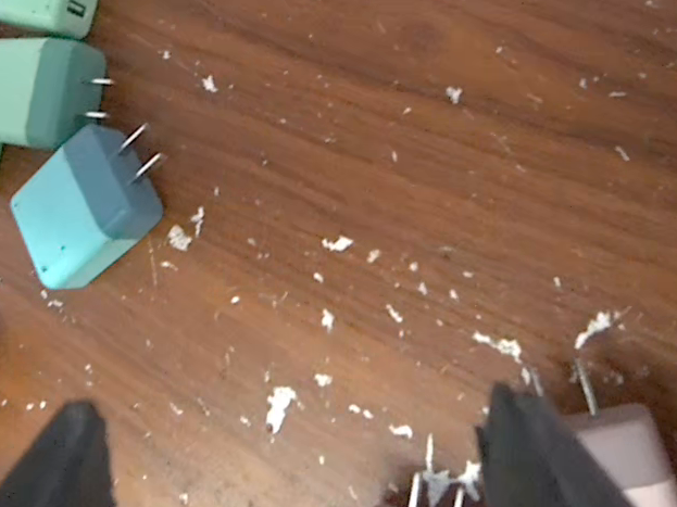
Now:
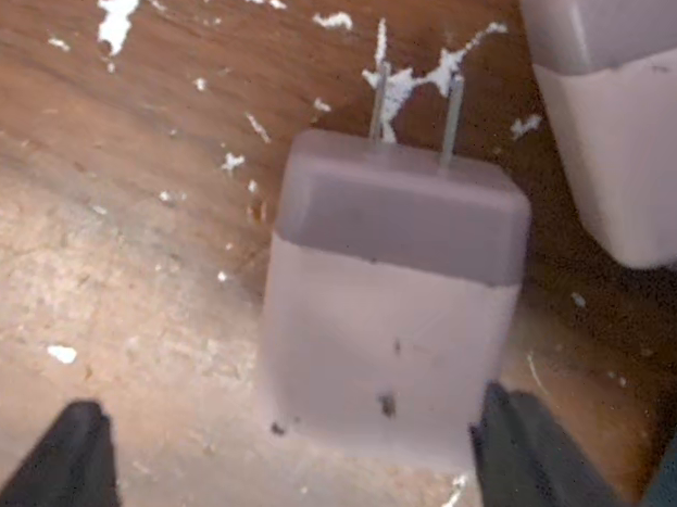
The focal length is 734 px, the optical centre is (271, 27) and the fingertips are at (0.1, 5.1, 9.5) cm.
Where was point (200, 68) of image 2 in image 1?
[321, 450]
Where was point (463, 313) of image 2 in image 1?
out of view
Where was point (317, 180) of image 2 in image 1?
out of view
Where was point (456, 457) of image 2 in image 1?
out of view
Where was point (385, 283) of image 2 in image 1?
out of view
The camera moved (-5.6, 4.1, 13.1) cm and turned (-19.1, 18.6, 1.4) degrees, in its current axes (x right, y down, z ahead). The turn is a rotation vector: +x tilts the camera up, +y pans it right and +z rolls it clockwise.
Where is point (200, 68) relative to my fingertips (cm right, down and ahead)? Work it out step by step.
Match in image 1: (321, 450)
Lens distortion: small
Without the rotation = (321, 450) rotated by (19.1, -18.6, -1.4) degrees = (92, 175)
Disparity in x = 92 − 200 = -108 px
Pixels from centre = 92 − 271 = -179 px
Depth = (focal length × move right − pixels from centre × move ahead) / disparity = (734 × (-5.6) − (-179) × 13.1) / (-108) = (-4110.4 − (-2344.9)) / (-108) = -1765.5 / (-108) = 16.3 cm
Right of the camera = (x − centre x) × depth / focal length = (200 − 271) × 16.3 / 734 = -1.6 cm
Down from the camera = (y − centre y) × depth / focal length = (68 − 27) × 16.3 / 734 = 0.9 cm
From the fingertips = (right, down, depth) − fingertips = (-1.6, 0.9, 16.3) − (0.1, 5.1, 9.5) = (-1.7, -4.2, 6.8) cm
Would closing now pinch that exact spot? no
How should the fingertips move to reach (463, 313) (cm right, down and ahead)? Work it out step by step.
Match in image 1: out of view, so can't triangulate
Depth ≈ 12.6 cm
Right of the camera ≈ 3.3 cm
Down from the camera ≈ 4.6 cm
From the fingertips = (right, down, depth) − fingertips = (3.3, 4.6, 12.6) − (0.1, 5.1, 9.5) = (3.2, -0.5, 3.1) cm
Would closing now pinch that exact spot? no
